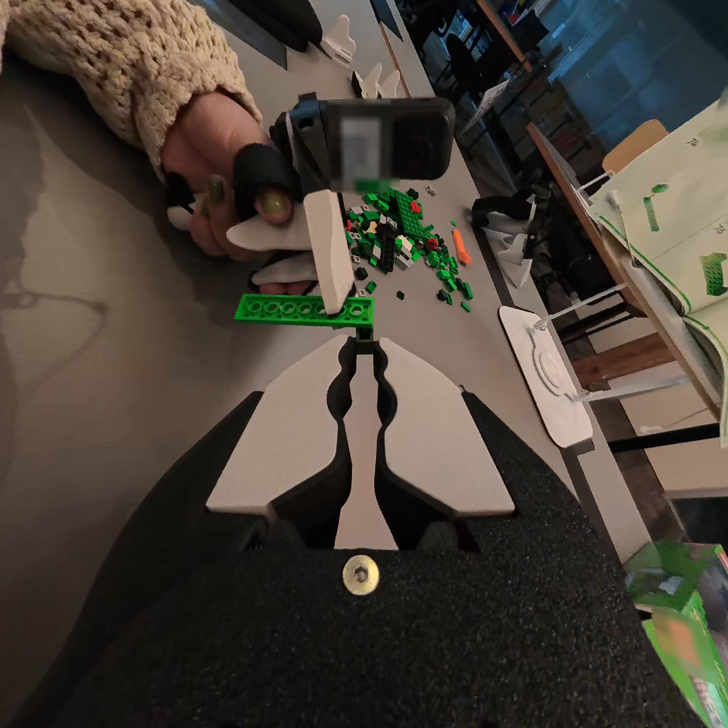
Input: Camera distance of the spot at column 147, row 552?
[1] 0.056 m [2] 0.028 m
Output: 1
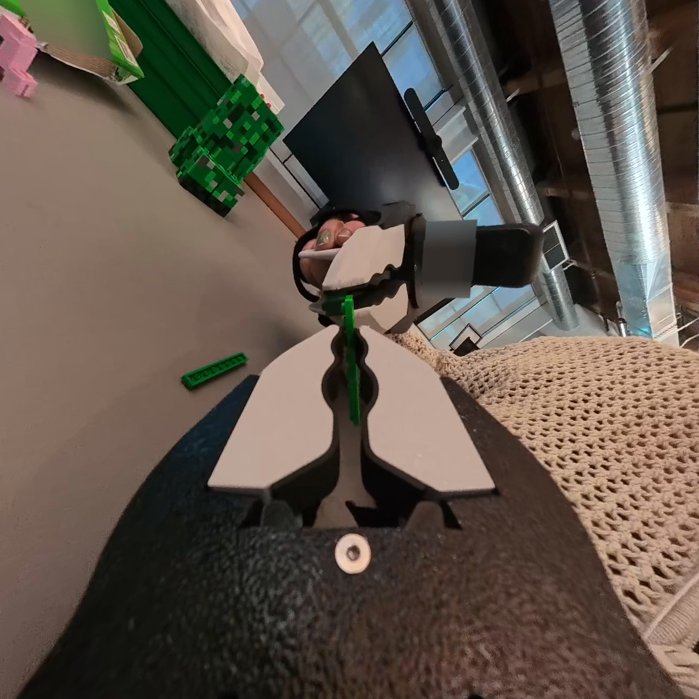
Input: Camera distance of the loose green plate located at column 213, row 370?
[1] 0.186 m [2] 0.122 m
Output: 1
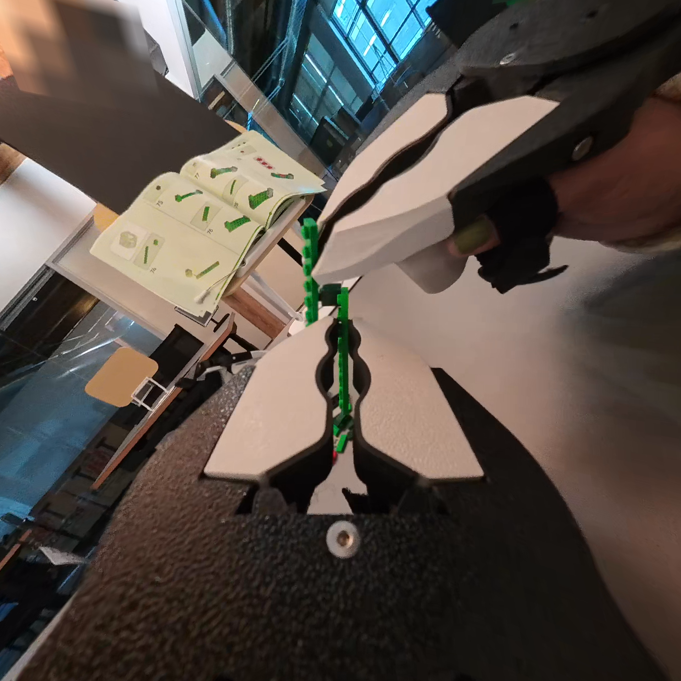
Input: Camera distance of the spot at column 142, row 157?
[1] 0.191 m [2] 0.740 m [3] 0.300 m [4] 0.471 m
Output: 4
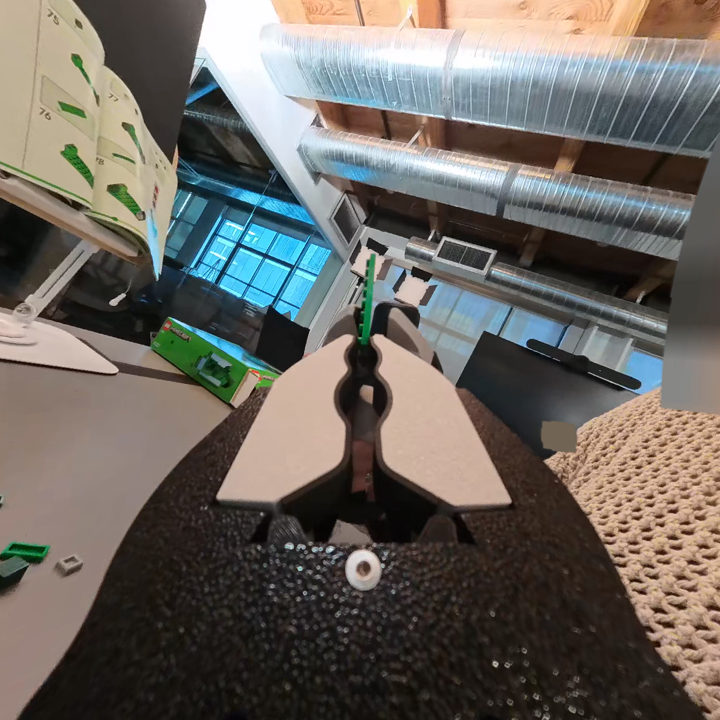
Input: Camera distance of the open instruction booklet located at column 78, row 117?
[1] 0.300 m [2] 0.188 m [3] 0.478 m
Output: 1
